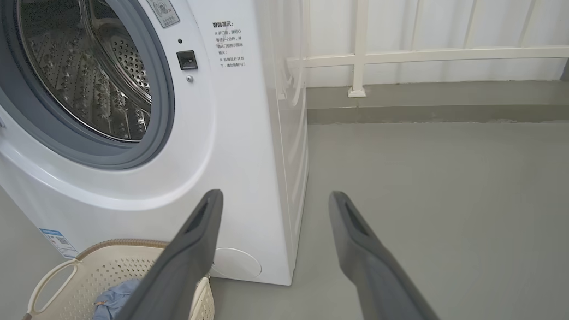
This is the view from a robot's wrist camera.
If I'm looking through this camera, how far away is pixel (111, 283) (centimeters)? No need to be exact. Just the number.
53
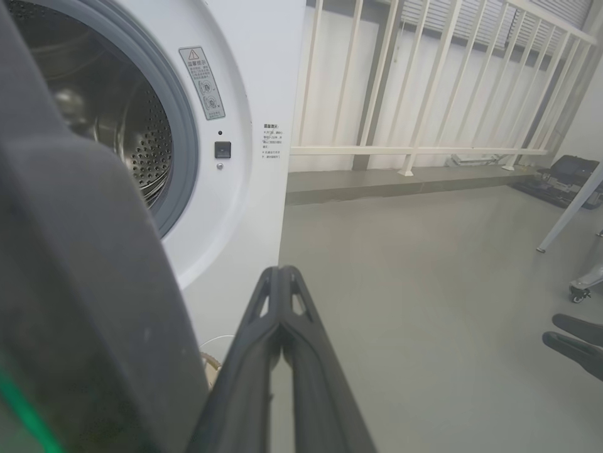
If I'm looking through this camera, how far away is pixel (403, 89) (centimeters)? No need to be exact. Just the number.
138
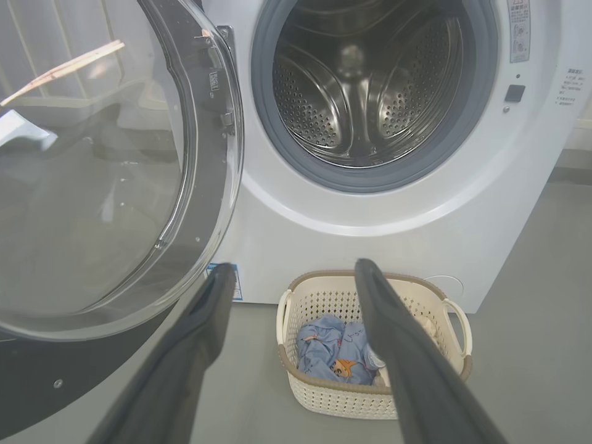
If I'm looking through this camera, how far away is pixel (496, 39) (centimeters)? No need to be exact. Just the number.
36
